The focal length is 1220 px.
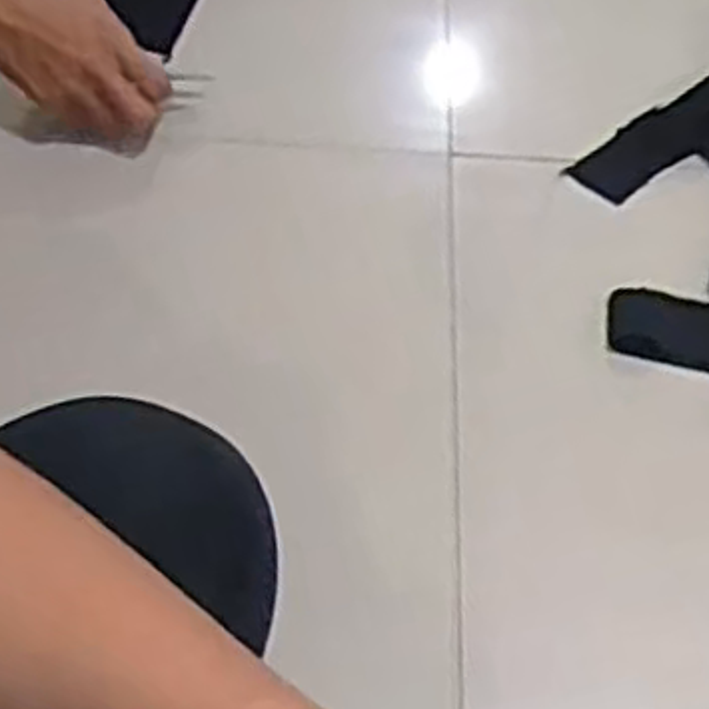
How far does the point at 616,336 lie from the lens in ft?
2.643

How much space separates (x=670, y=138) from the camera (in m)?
0.884

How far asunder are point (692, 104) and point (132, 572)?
2.085 feet

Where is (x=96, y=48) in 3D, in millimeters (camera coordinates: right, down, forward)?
(-161, -188, 780)

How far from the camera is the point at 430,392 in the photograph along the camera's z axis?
733mm

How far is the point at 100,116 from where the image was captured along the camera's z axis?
81.2 centimetres

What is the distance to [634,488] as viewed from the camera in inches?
29.36

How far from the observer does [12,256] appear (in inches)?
30.47

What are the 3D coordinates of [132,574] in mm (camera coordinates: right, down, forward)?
(-70, 69, 379)

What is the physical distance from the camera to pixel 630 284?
81.9 centimetres

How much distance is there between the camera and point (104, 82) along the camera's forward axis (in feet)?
2.581

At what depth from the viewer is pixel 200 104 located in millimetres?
872

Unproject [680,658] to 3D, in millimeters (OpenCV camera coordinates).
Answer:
(187, 174, 691)

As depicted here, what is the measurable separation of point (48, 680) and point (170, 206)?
1.564ft
